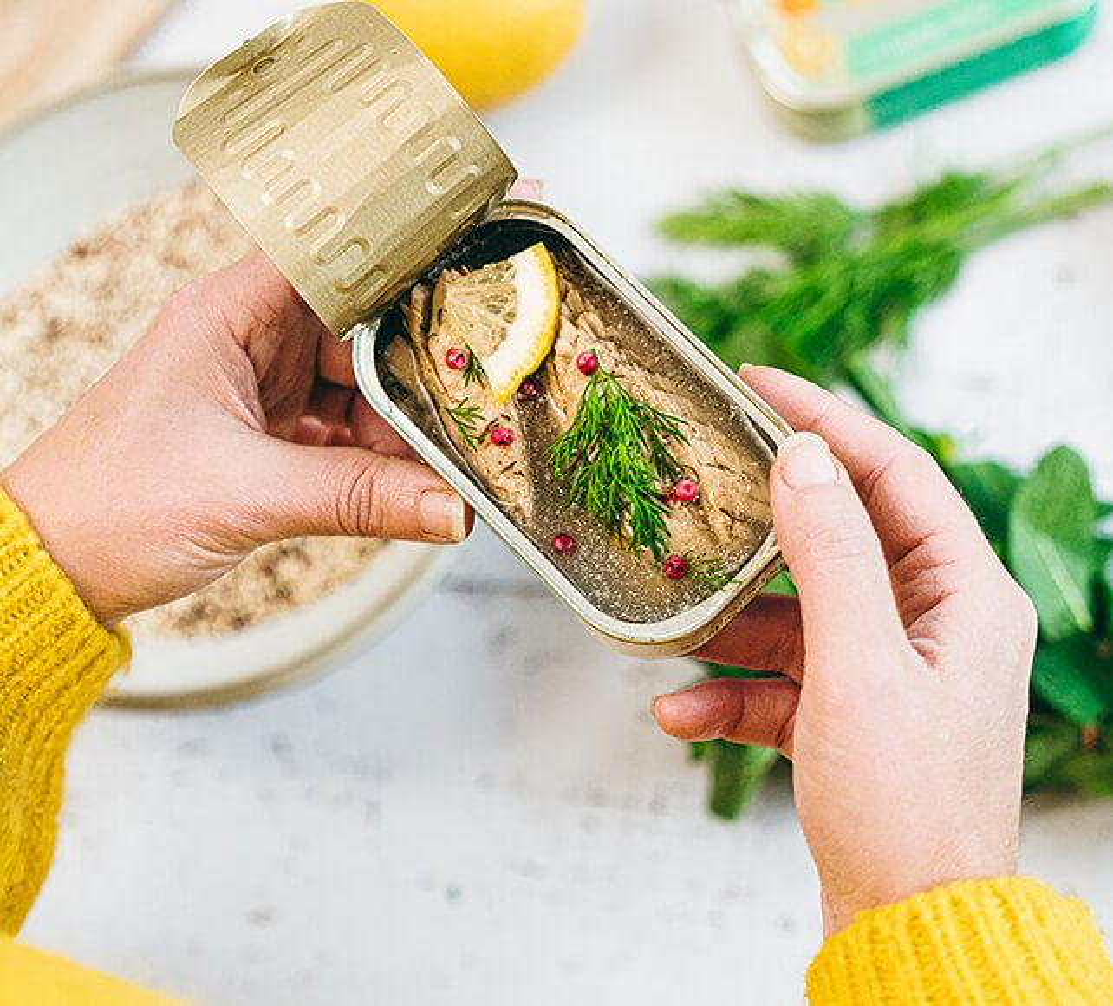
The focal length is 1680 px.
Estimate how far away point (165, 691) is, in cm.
51.8
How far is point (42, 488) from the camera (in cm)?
42.3
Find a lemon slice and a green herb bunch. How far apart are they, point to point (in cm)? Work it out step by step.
Lemon slice: pixel (507, 316), depth ≈ 39.5 cm
Green herb bunch: pixel (621, 462), depth ≈ 38.4 cm
Offset across the image ≈ 4.4 cm
Depth offset = 39.5 - 38.4 = 1.1 cm
Distance = √(offset across the image² + depth offset²) = √(4.4² + 1.1²) = 4.5 cm
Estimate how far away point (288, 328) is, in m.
0.445
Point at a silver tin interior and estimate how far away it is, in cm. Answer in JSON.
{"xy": [564, 588], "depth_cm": 38.1}
